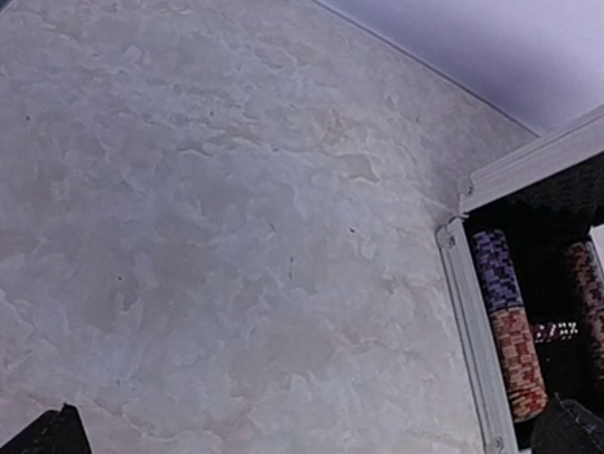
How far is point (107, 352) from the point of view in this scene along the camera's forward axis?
0.311 m

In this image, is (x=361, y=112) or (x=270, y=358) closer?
(x=270, y=358)

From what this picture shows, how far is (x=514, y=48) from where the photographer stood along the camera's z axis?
56.6 cm

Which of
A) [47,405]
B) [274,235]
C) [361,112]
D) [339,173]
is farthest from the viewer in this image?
[361,112]

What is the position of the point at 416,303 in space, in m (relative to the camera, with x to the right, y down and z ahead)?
(0.092, 0.063, 0.434)

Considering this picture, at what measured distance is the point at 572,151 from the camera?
0.348 meters

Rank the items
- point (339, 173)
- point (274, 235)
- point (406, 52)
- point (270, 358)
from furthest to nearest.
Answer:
1. point (406, 52)
2. point (339, 173)
3. point (274, 235)
4. point (270, 358)

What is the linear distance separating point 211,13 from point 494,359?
38.8 cm

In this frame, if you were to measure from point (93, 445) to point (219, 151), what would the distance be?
0.760ft

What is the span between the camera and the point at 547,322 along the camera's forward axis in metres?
0.467

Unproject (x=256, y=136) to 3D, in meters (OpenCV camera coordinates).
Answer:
(-0.036, -0.073, 0.437)

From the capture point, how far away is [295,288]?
39.0 cm

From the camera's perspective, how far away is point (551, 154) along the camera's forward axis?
365 mm

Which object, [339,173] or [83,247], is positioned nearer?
[83,247]

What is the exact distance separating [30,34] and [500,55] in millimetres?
490

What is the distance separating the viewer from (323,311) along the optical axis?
0.391 metres

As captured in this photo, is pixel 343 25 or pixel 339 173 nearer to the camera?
pixel 339 173

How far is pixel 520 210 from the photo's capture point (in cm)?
48.0

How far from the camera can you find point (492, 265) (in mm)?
437

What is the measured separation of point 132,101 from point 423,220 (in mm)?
265

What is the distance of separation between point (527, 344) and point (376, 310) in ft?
0.413

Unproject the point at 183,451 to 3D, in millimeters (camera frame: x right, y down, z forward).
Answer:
(-69, 134, 304)

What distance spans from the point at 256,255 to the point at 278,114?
0.444 feet
